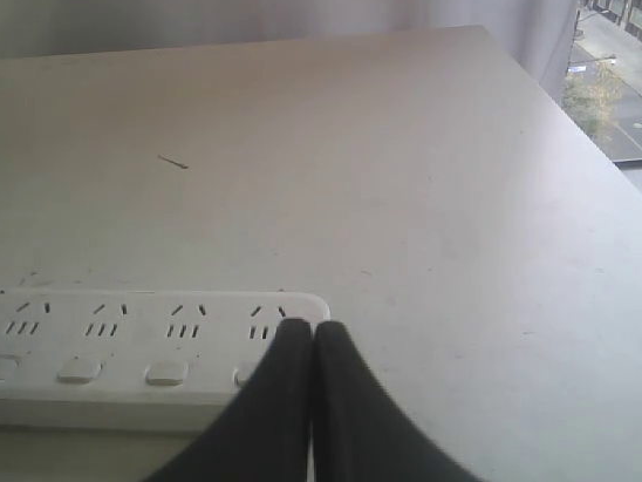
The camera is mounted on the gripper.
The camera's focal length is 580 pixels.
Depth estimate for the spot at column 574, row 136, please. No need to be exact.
42 cm
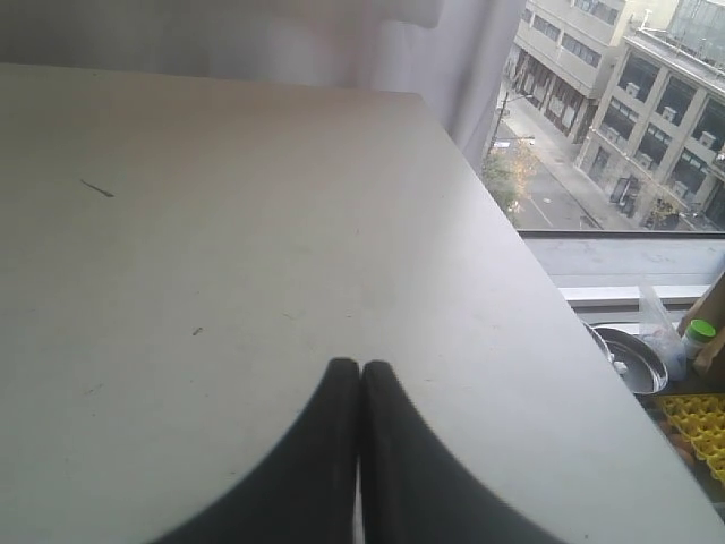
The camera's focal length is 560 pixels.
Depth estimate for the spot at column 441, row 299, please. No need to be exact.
36 cm
